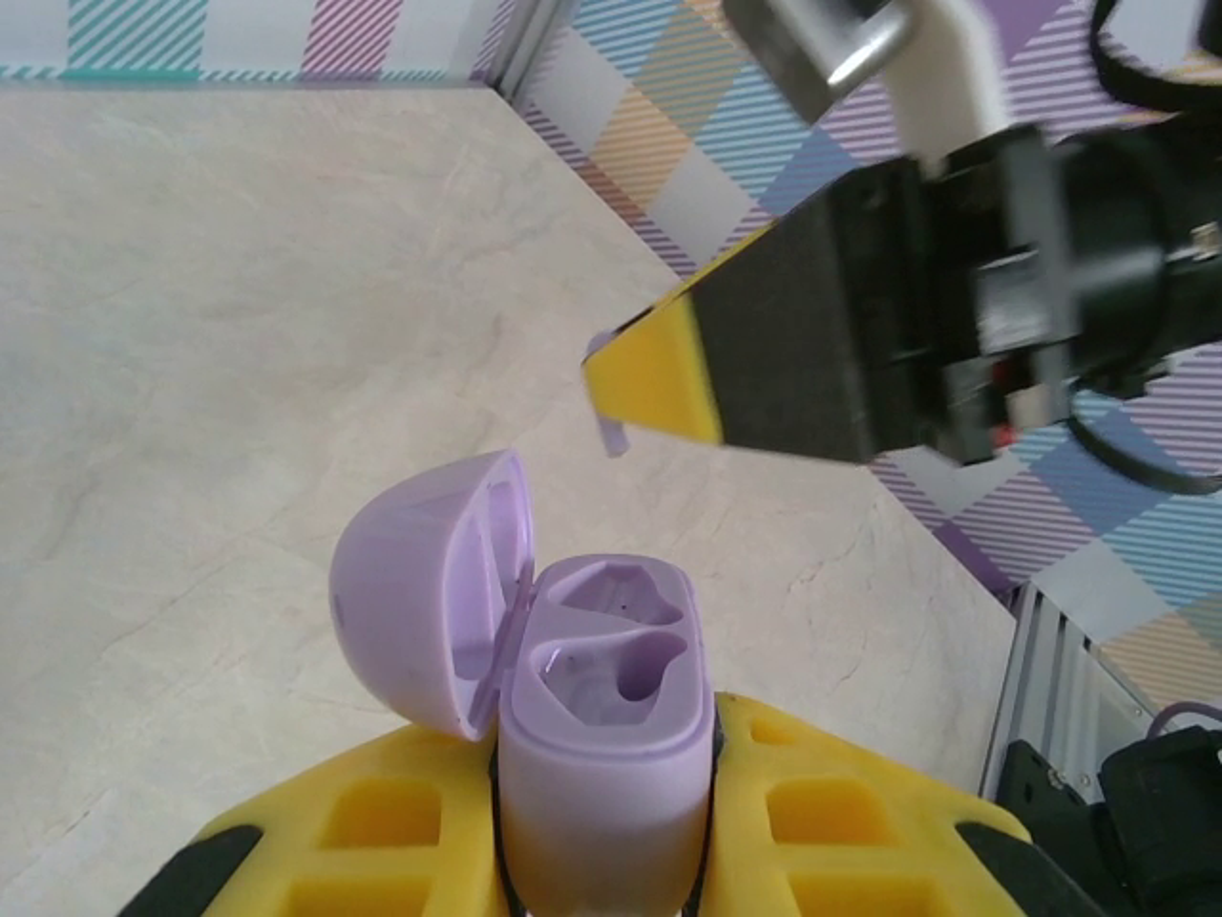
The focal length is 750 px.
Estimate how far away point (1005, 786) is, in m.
0.503
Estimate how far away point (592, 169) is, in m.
0.805
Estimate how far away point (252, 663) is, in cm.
31.0
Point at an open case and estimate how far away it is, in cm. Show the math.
Pixel: (602, 705)
Edges: (413, 479), (698, 862)
Size in the image = sqrt((698 - 413)**2 + (862 - 479)**2) = 477 px
True size ~ 4.6 cm
Depth = focal length * true size / size in the image = 750 * 4.6 / 477 = 7.2 cm
